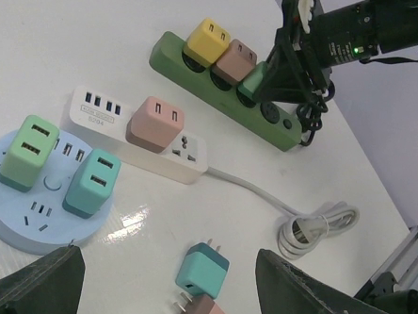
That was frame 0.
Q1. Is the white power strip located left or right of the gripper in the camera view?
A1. Left.

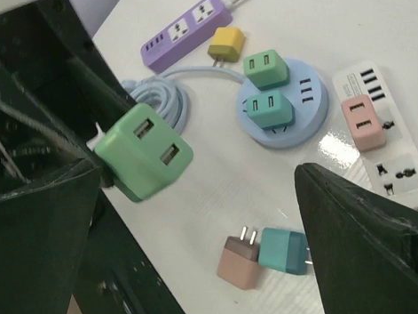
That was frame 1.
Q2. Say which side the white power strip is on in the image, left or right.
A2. Right.

